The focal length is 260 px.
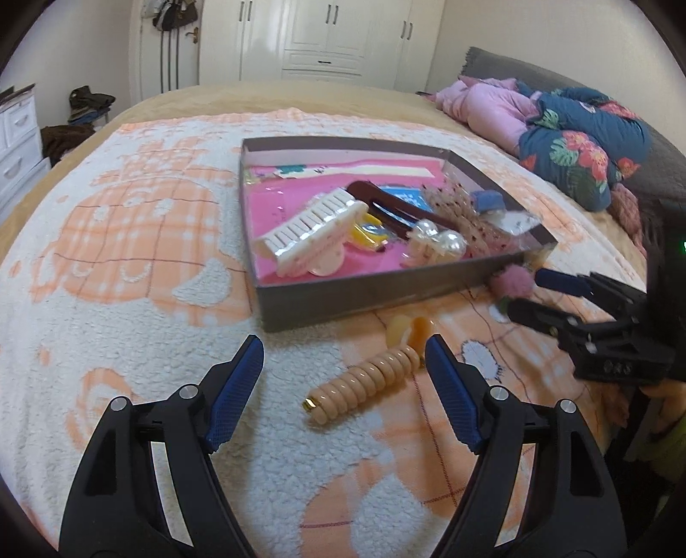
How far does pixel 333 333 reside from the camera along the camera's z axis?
0.493 feet

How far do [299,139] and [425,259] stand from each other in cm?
21.0

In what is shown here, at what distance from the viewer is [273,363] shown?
0.425 ft

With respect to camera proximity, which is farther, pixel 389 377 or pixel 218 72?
pixel 218 72

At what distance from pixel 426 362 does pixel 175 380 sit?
126 millimetres

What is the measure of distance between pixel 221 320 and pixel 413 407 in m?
0.12

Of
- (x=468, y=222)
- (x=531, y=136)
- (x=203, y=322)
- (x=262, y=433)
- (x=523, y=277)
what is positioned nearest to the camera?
(x=262, y=433)

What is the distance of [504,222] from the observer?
0.23m

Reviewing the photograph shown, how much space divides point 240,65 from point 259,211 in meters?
2.55

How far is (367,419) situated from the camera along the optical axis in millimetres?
115

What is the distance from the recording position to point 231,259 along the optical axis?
18.2 centimetres

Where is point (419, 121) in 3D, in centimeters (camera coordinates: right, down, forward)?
(23.9, -47.0, 69.8)

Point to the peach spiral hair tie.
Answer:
(364, 384)

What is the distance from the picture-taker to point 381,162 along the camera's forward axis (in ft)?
1.10

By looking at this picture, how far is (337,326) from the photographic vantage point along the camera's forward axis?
155 mm

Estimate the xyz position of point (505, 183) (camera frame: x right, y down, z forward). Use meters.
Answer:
(0.308, -0.170, 0.409)

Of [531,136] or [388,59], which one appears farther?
[388,59]

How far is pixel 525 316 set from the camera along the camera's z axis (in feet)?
0.46
